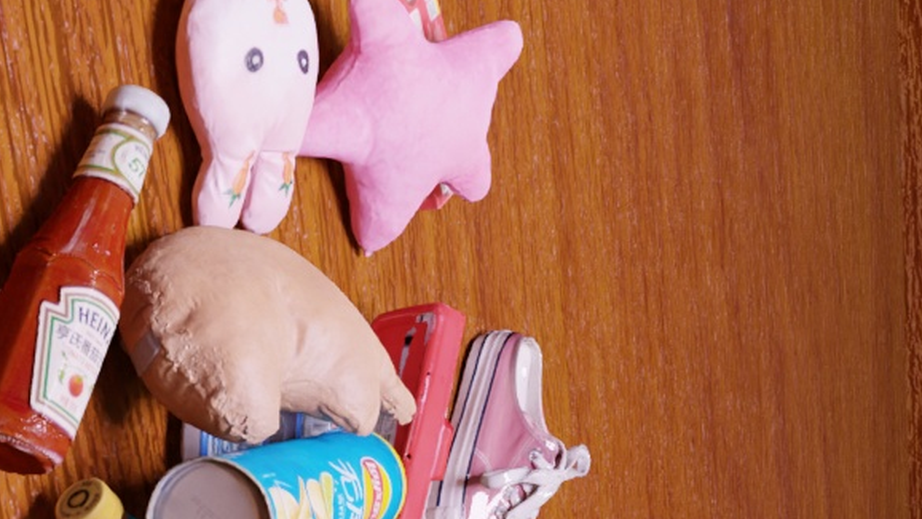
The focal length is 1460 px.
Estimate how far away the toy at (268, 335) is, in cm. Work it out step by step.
Edge pixels: (119, 335), (377, 335)
Physical size ≈ 14.7 cm
Size in pixels = 377 - 119 = 258 px
Distance = focal length × physical size / size in pixels = 1460 × 14.7 / 258 = 83.2 cm
